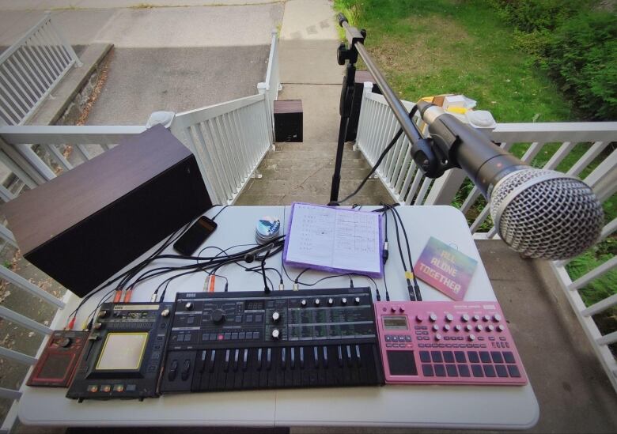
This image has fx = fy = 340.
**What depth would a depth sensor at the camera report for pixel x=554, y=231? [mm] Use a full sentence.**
Seen from the camera, pixel x=554, y=231 lies at a depth of 512 mm.

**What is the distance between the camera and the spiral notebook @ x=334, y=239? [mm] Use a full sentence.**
Measured from the camera, the spiral notebook @ x=334, y=239 is 1005 mm away.

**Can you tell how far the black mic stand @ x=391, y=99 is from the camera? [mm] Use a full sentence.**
The distance between the lens and the black mic stand @ x=391, y=99 is 707 mm.

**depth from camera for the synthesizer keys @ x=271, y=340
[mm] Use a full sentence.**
The z-distance from the camera to the synthesizer keys @ x=271, y=340 is 807 mm.

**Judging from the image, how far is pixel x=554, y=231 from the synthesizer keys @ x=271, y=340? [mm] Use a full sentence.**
The straight-line distance between pixel x=554, y=231 and the synthesizer keys @ x=271, y=340 is 610 mm.

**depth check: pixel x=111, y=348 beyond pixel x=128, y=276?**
No

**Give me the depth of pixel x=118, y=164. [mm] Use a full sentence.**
The range from the camera to pixel x=118, y=164 is 916 mm.

